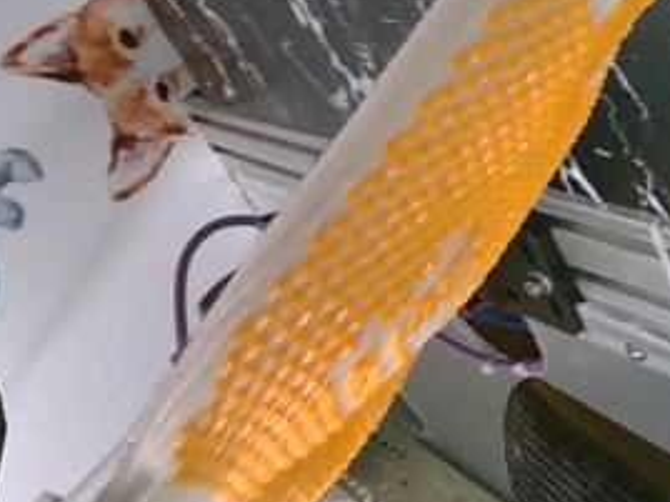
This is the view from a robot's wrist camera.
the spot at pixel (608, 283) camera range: 42 cm
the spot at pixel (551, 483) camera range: 12 cm
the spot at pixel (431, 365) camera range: 72 cm
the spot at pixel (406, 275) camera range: 15 cm
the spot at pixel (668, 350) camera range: 42 cm
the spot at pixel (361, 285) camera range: 14 cm
